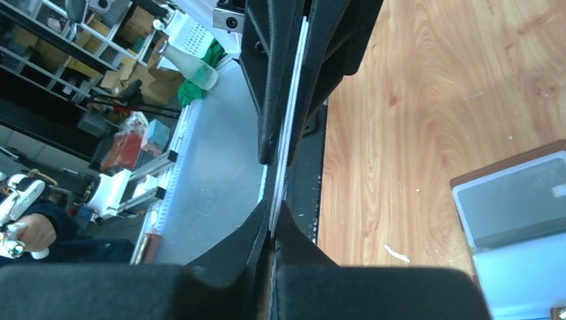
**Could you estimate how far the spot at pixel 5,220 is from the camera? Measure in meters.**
0.850

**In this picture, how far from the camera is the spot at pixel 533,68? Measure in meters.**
0.342

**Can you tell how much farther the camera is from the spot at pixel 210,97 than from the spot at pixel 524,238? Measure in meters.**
0.682

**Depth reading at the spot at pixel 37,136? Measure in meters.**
3.761

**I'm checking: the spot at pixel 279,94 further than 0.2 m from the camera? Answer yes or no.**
no

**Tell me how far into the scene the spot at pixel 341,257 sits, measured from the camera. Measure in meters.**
0.405

